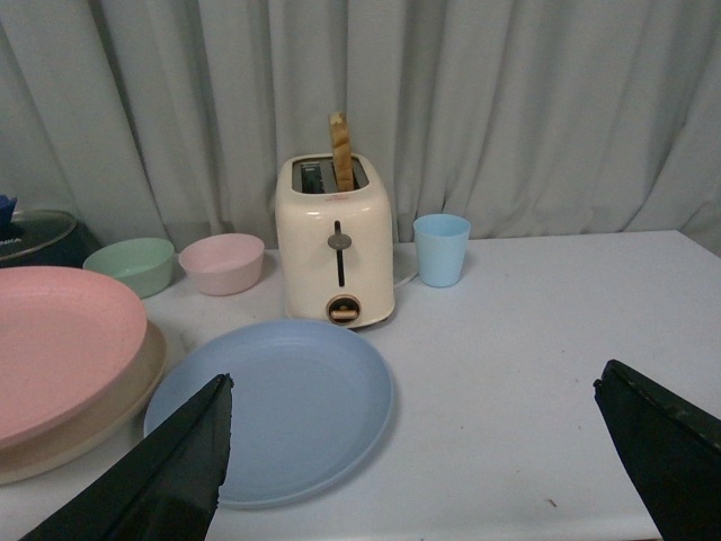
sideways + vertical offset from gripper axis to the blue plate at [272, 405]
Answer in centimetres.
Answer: left by 9.5 / down by 25.7
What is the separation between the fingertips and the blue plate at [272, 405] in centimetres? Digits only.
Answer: 36.3
